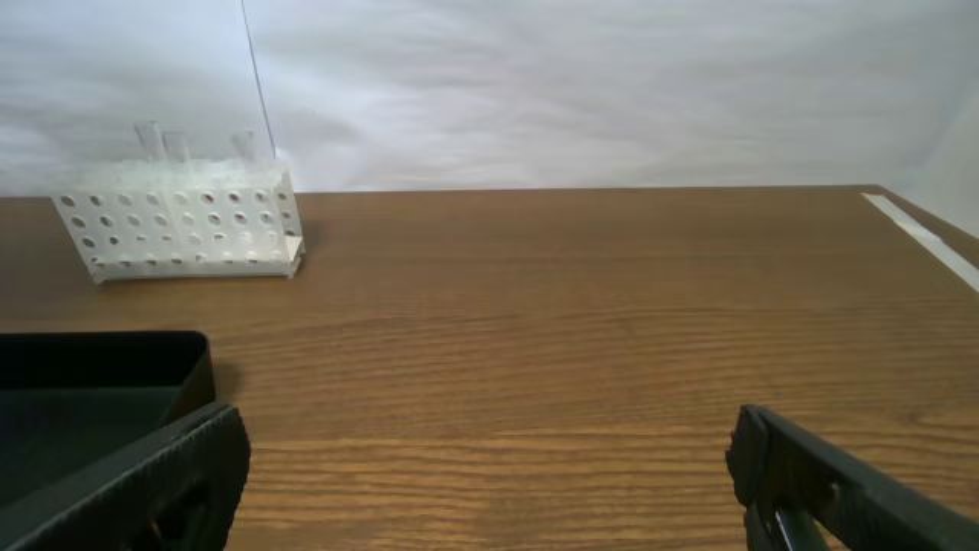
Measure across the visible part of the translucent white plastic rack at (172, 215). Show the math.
True span ≈ 18.9 cm
Edge pixels: (56, 204), (293, 197)
Span in pixels = sqrt((293 - 56)^2 + (204 - 197)^2) = 237 px
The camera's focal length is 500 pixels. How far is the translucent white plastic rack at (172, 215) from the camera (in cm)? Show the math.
Distance from the camera = focal length * true span / span in pixels = 500 * 18.9 / 237 = 39.9 cm
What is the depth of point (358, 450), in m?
0.295
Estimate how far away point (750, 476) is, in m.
0.087
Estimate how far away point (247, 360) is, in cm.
35.9
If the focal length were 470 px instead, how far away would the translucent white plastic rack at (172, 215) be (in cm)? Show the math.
Distance from the camera = focal length * true span / span in pixels = 470 * 18.9 / 237 = 37.5 cm
